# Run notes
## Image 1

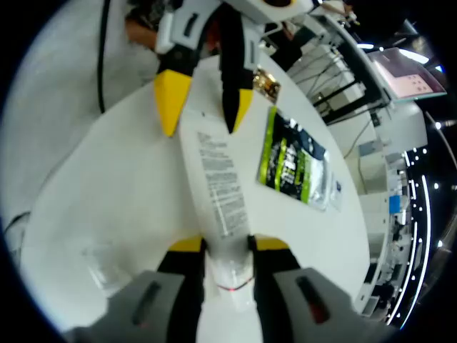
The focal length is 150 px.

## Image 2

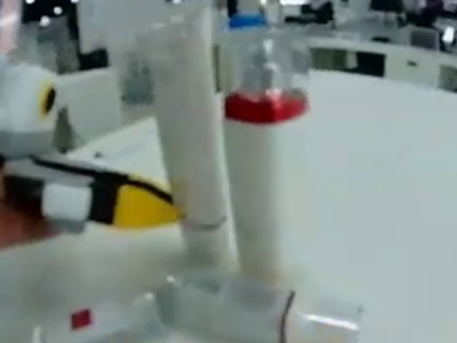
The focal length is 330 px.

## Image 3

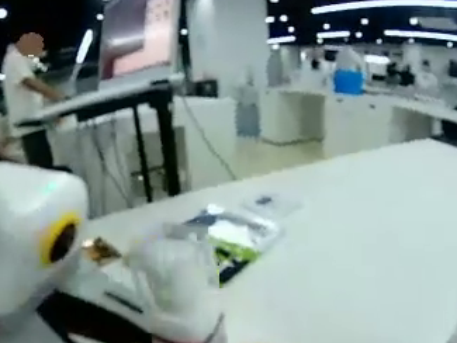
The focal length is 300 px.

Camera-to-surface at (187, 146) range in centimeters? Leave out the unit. 197.2
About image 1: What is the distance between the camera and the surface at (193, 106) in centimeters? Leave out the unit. 14.4
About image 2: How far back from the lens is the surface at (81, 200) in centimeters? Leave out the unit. 19.6
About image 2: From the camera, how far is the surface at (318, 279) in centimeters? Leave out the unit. 21.8
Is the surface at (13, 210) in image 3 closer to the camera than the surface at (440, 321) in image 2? Yep.
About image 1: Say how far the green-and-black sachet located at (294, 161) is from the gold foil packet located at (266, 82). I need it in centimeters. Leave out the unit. 13.5
